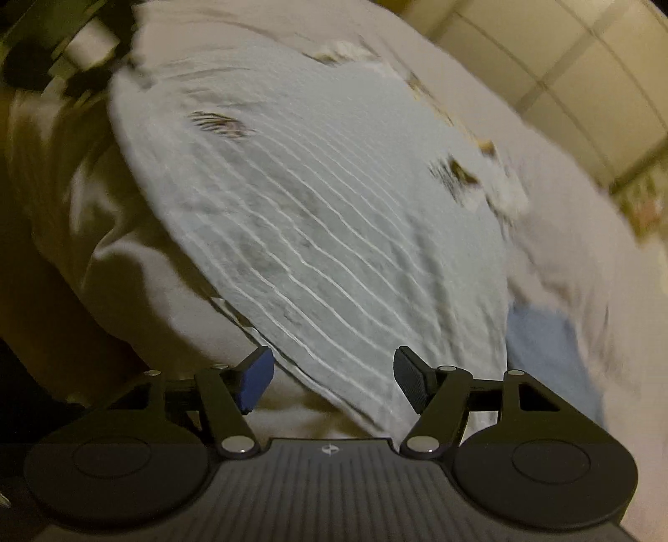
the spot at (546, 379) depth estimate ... 34.5 centimetres
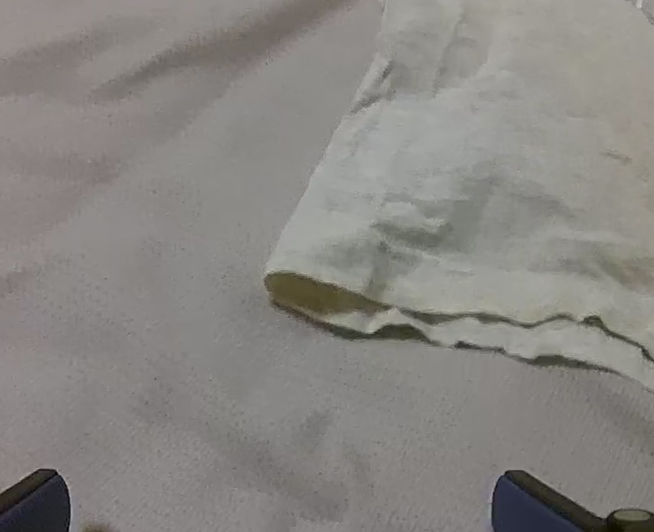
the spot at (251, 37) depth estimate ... 26.3 centimetres
